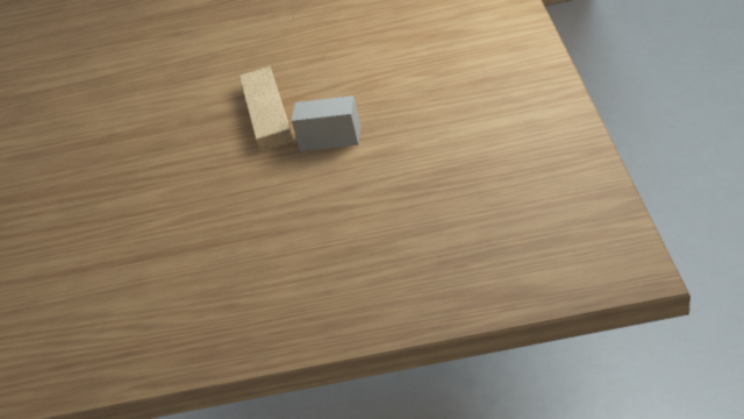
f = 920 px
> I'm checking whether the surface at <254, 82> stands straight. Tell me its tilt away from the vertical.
about 90 deg
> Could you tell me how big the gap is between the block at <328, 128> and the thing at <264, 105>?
about 1 cm
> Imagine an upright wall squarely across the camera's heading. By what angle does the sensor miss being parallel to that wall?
about 40 deg
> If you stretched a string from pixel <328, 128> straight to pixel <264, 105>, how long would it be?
about 12 cm
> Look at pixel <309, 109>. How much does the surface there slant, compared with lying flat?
about 0 deg
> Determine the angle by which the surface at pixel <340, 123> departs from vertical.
about 0 deg
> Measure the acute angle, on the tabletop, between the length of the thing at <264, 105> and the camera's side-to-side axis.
about 76 deg
